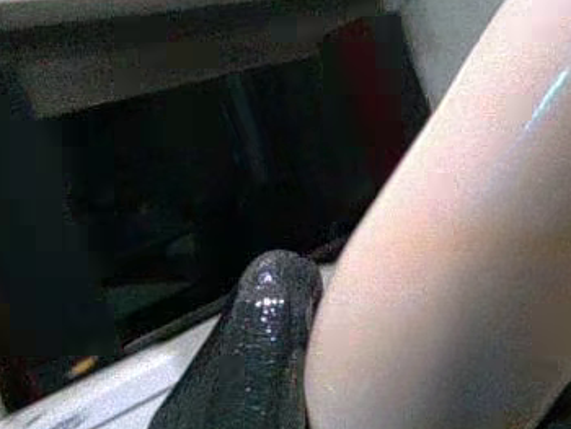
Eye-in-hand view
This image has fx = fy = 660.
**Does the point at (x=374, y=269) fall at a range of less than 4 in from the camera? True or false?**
True.

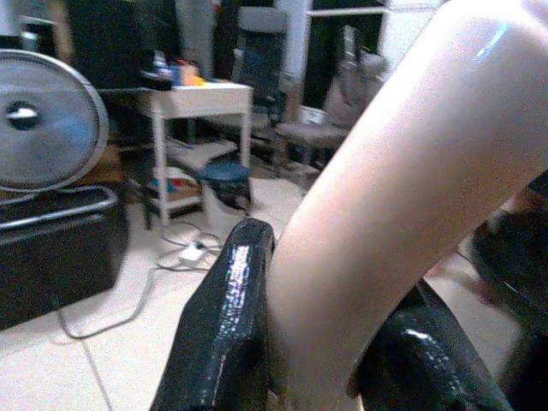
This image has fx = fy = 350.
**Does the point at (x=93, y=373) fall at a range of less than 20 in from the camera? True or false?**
False.

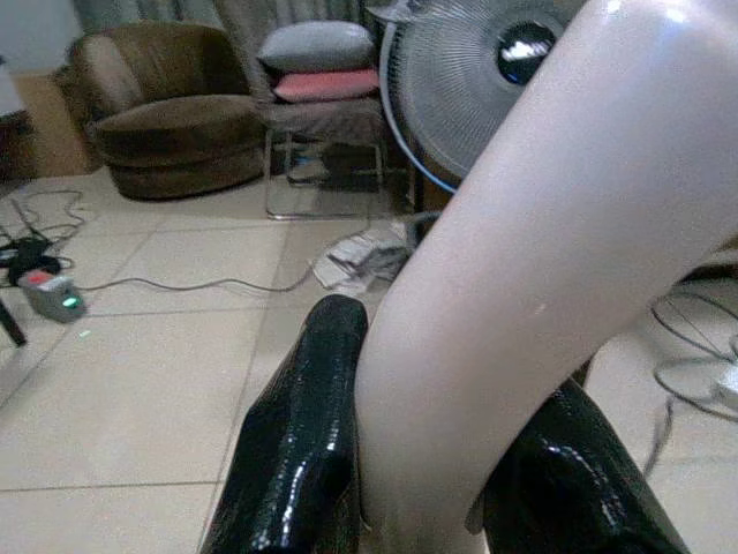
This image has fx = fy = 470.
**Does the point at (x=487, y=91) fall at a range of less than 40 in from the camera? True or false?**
True.

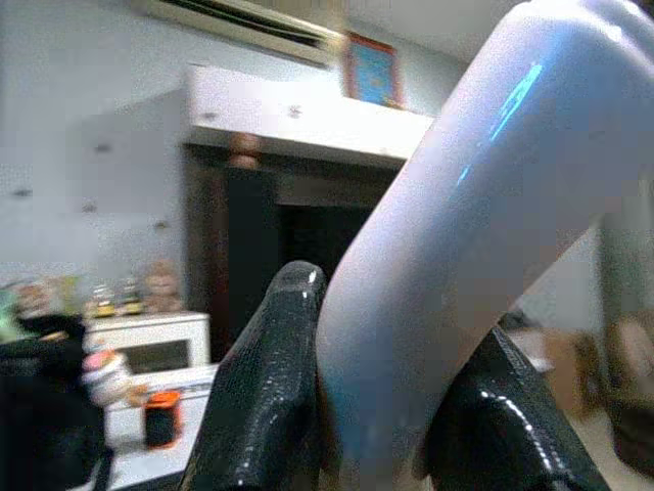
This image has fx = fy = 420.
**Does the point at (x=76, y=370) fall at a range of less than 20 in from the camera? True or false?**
False.

